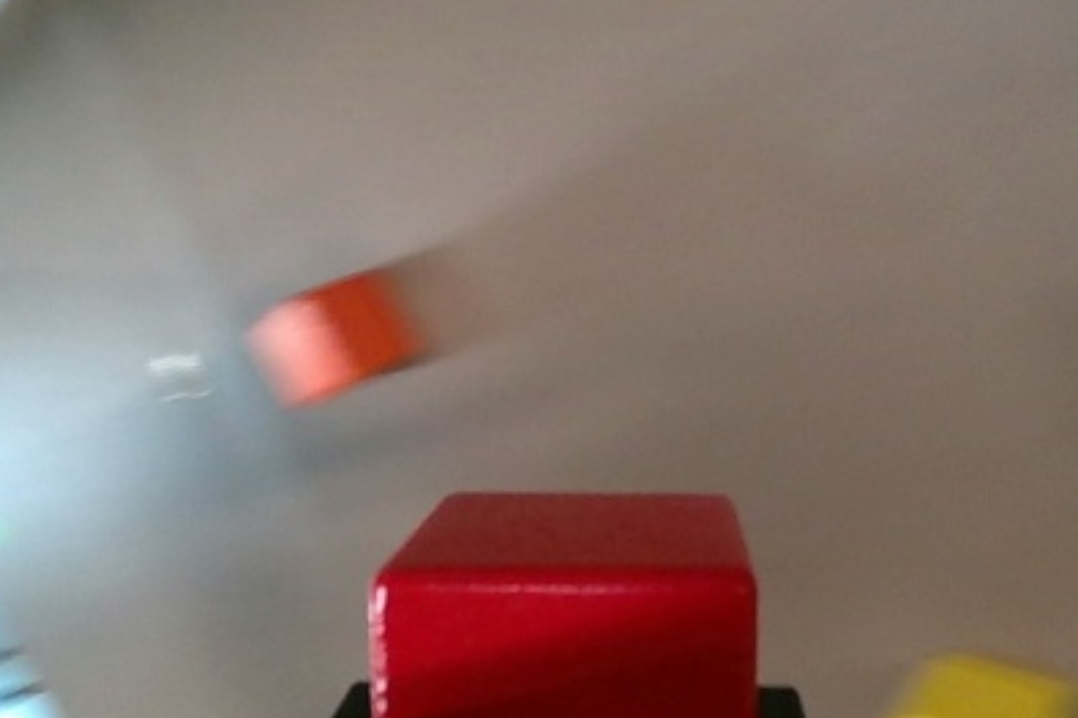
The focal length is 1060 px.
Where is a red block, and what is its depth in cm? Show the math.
Location: (563, 697)
Edges: (372, 712), (754, 712)
Size in pixels = 754 - 372 = 382 px
Actual size ≈ 5.0 cm
Depth = focal length * actual size / size in pixels = 1060 * 5.0 / 382 = 13.9 cm
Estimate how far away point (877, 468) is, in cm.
41.5
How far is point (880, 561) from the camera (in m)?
0.429
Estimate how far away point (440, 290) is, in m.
0.535
